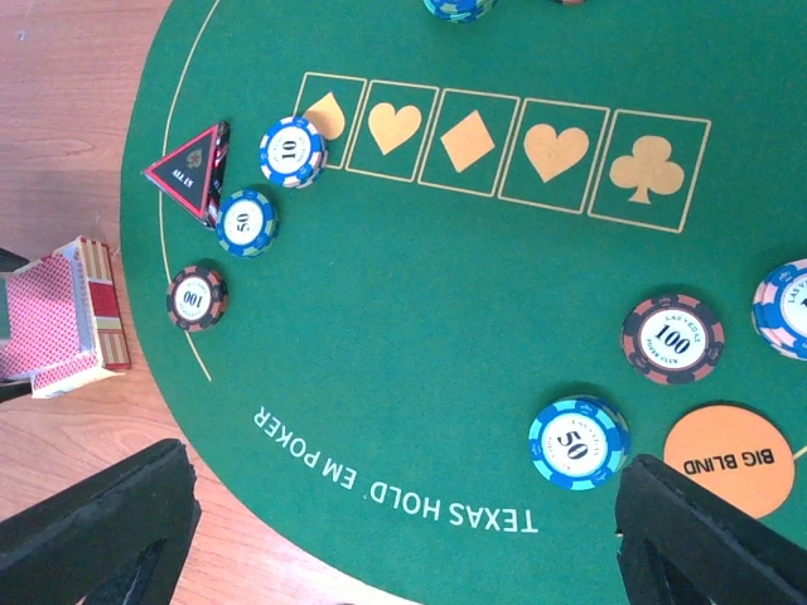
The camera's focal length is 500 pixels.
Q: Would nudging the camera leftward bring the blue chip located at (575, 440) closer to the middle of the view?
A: no
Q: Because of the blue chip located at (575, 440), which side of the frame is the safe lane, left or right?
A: left
